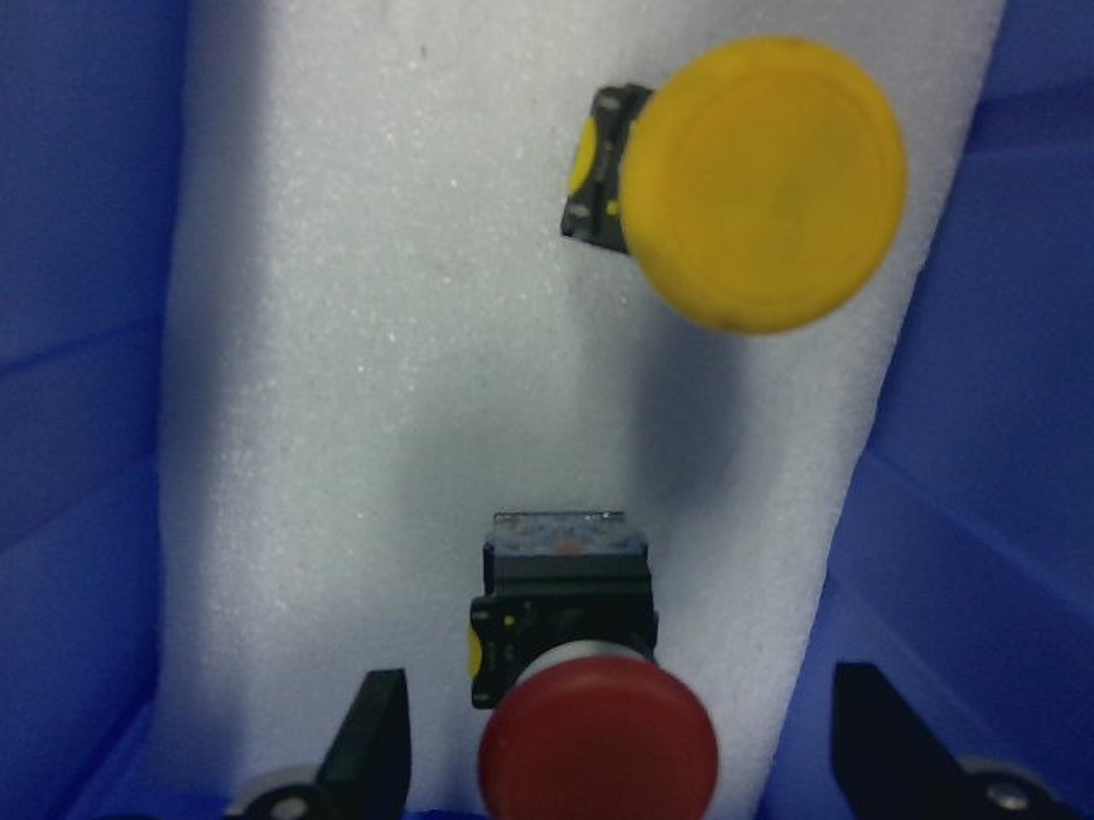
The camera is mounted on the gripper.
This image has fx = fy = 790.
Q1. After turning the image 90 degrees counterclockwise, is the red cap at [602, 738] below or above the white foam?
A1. Above.

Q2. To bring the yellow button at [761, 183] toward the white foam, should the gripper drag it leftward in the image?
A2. Yes.

